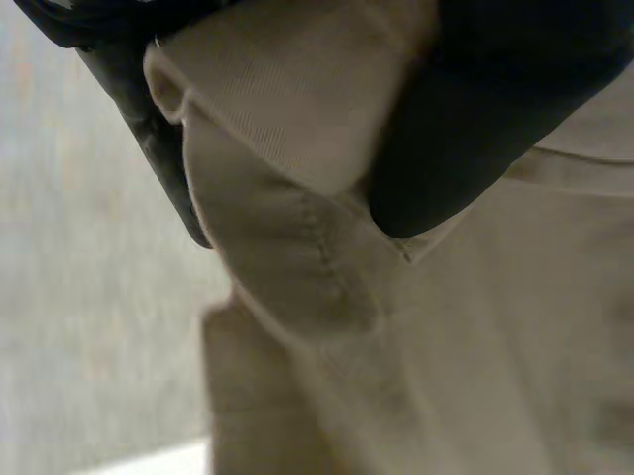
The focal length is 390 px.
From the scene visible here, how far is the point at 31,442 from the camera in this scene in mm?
551

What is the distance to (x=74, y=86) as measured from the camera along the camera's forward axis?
22.82 inches

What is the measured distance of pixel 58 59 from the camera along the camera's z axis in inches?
22.61

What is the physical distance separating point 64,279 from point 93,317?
0.227ft

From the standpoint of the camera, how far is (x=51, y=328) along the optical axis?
1.845 ft

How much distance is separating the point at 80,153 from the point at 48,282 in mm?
196

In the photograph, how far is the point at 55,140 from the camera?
570mm

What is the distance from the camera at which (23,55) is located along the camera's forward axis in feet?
1.839

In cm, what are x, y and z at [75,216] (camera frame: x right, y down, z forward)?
(-36.1, -3.7, 57.6)

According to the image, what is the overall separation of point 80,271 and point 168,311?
5.52 inches

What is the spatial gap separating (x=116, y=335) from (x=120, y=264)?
0.357 ft

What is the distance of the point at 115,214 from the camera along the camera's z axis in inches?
23.34

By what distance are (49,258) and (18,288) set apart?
56 mm

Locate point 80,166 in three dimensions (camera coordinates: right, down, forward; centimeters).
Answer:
(-35.6, -11.2, 58.0)

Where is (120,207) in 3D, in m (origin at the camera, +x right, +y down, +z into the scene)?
(-0.304, -0.052, 0.595)

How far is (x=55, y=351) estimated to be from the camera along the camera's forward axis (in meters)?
0.563

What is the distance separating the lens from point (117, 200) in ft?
1.948

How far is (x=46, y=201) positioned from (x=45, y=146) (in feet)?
0.263
